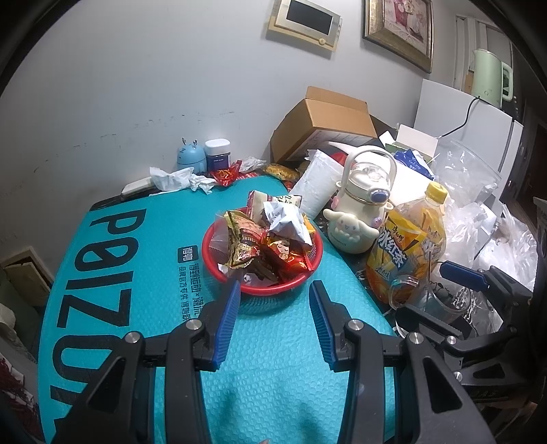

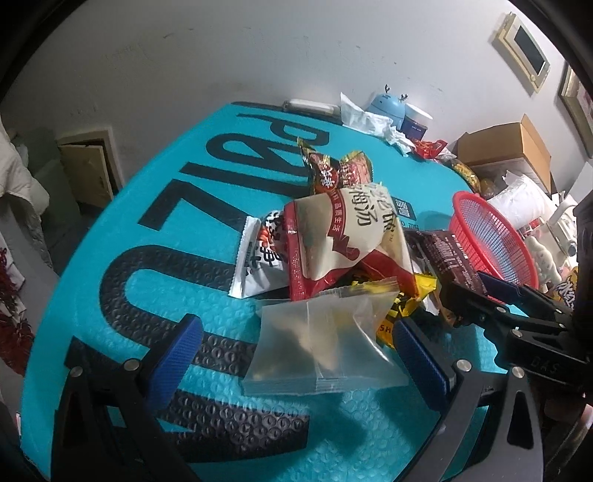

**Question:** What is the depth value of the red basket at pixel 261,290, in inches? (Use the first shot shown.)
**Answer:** 9.7

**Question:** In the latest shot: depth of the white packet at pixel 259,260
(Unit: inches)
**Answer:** 5.9

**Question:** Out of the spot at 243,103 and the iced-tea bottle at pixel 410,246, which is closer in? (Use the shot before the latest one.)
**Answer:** iced-tea bottle at pixel 410,246

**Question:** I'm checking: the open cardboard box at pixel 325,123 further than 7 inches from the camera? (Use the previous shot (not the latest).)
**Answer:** yes

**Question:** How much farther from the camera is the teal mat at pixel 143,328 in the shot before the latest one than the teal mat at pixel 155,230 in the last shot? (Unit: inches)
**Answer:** 2.6

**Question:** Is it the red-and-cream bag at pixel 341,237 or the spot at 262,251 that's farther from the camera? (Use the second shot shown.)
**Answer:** spot at 262,251

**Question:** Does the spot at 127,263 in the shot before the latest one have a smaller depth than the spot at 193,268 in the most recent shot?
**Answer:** no

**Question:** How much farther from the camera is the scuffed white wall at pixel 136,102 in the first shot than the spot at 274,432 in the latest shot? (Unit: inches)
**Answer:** 11.5

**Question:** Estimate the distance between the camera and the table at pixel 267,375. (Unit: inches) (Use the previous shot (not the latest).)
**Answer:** 8.3

